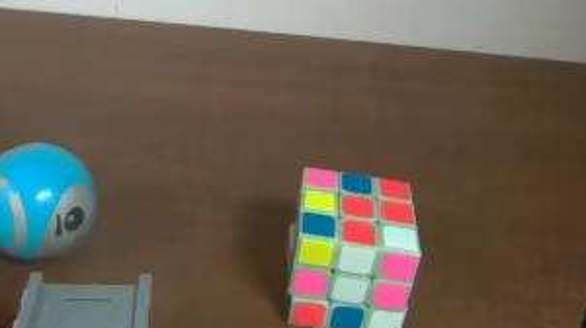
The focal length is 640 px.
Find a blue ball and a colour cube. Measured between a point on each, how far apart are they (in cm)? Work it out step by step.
Blue ball: at (38, 186), depth ≈ 30.8 cm
Colour cube: at (354, 252), depth ≈ 28.7 cm
Offset in the image plane ≈ 15.2 cm
Depth offset = 30.8 − 28.7 = 2.1 cm
Total distance = √(offset in the image plane² + depth offset²) = √(15.2² + 2.1²) = 15.3 cm
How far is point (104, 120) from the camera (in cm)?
46.2
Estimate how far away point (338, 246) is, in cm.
28.6
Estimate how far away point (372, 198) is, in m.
0.316
